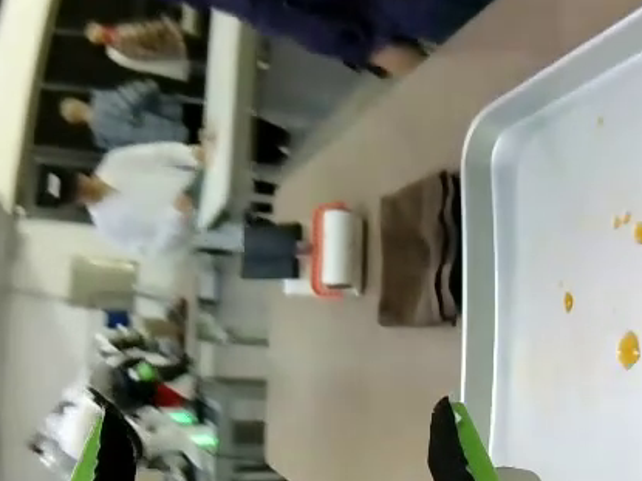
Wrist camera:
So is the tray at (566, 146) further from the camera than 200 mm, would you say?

Yep.

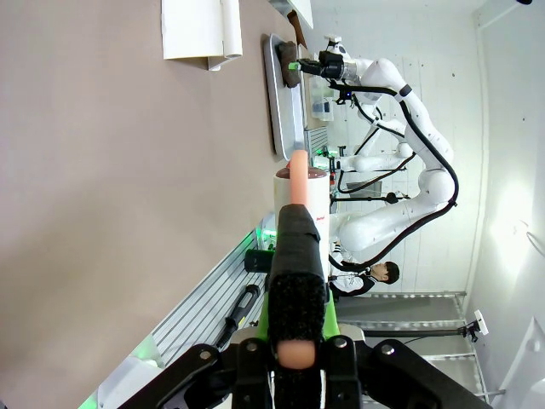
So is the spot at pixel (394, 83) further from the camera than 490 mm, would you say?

Yep.

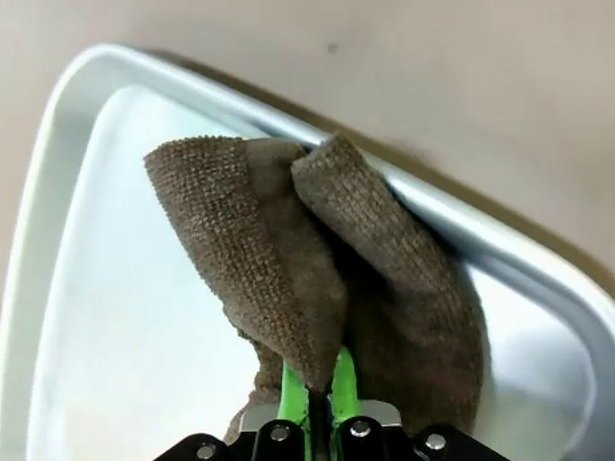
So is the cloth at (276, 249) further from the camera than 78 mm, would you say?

Yep.

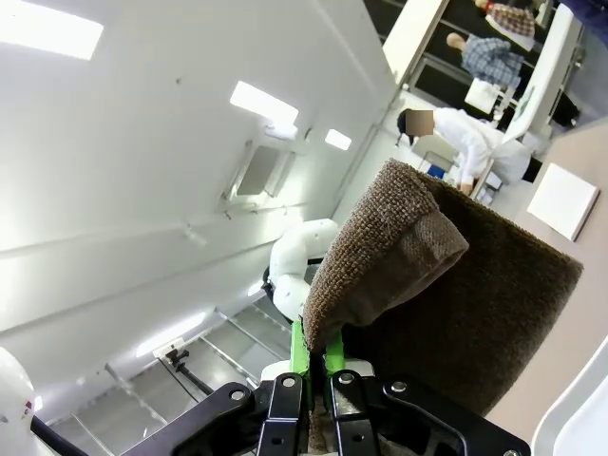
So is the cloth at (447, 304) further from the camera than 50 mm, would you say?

Yep.

